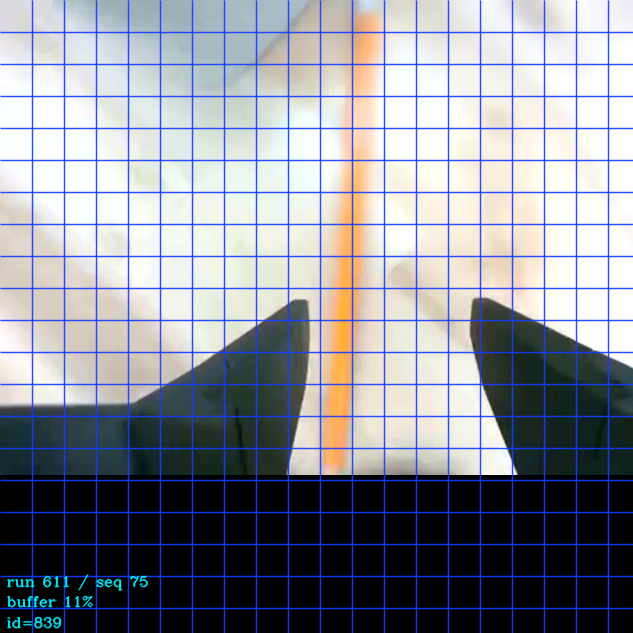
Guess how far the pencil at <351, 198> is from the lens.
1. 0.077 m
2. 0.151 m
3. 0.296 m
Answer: 2
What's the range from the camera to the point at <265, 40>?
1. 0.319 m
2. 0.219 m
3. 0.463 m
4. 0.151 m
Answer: 4
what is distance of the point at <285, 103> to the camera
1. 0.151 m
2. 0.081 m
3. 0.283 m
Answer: 1
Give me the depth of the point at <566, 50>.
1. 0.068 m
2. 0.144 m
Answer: 2
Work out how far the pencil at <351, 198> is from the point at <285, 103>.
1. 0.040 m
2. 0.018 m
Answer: 1
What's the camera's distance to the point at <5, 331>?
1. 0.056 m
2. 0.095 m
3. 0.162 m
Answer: 3
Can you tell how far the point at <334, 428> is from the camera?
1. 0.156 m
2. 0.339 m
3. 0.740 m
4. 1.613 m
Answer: 1
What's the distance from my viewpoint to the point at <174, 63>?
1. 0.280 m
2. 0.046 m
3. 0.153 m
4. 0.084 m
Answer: 3
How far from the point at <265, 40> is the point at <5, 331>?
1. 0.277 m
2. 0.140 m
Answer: 2
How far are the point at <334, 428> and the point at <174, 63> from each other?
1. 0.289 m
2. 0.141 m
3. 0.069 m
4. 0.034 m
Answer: 2
